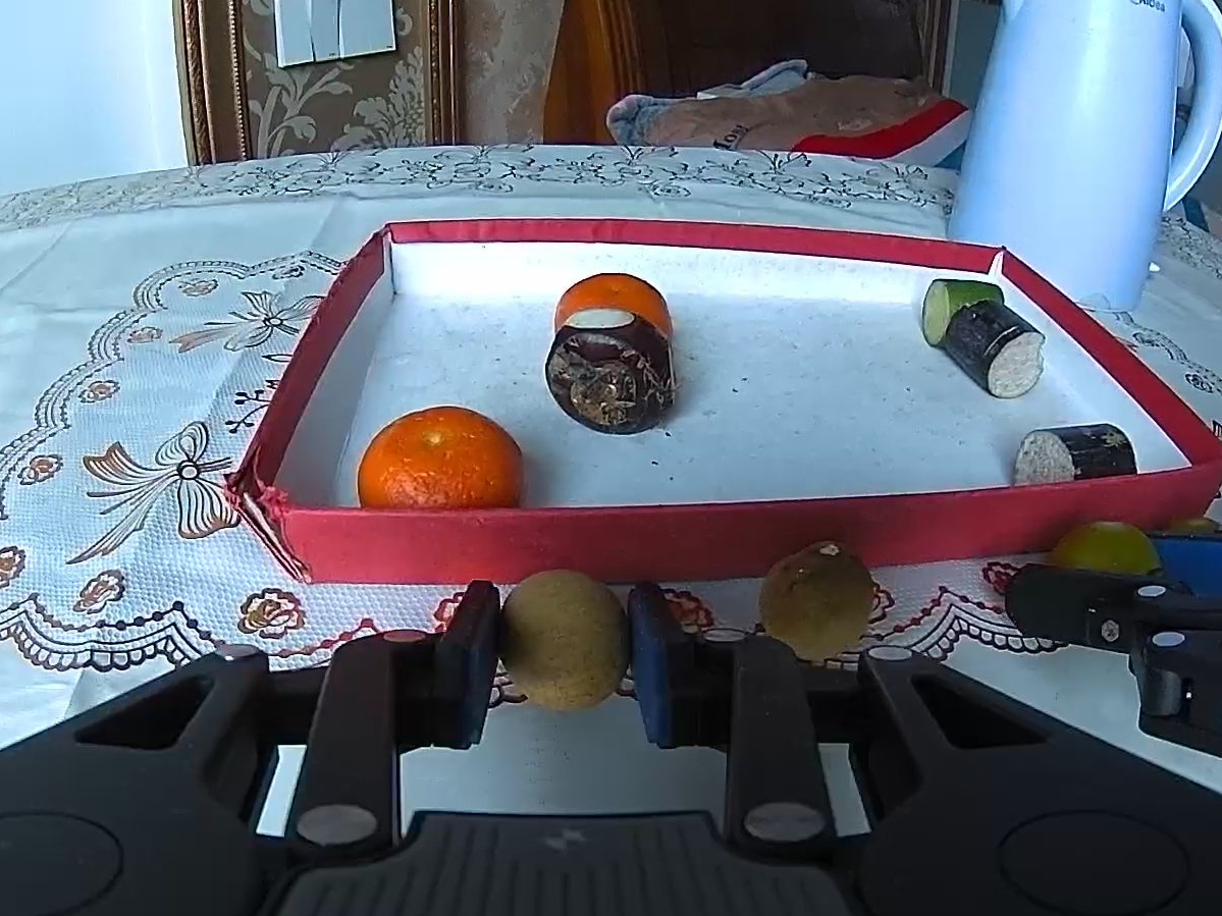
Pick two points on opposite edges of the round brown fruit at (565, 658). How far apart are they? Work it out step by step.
True span ≈ 2.7 cm
Opposite edges: (565, 570), (565, 710)
Apparent span = 710 − 570 = 140 px
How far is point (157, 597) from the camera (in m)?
0.184
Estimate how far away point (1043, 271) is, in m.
0.394
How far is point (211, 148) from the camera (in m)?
0.785
